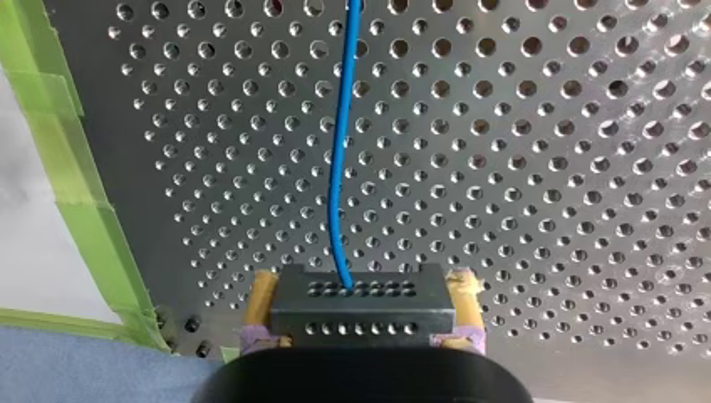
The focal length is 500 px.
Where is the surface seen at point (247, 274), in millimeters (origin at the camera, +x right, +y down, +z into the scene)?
(-78, 41, 355)

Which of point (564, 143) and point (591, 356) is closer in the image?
point (564, 143)

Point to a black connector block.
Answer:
[361, 313]

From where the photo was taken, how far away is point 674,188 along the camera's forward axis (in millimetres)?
256

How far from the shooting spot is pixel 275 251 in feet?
1.102

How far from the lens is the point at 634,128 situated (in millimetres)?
242

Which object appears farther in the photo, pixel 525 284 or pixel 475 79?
pixel 525 284

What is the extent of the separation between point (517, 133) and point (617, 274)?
0.110m

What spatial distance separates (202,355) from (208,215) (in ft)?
0.480

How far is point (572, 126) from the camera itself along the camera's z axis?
25.0 centimetres

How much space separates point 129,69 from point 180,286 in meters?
0.165

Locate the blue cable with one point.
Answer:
(339,168)

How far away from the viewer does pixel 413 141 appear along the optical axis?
0.269m

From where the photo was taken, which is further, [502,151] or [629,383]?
[629,383]

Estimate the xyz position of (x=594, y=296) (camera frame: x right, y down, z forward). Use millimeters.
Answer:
(143, 49, 307)

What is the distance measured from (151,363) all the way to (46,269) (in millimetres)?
130

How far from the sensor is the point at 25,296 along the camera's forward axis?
0.427 metres

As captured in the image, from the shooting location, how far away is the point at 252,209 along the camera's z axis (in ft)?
1.049

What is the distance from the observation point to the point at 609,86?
0.238 meters
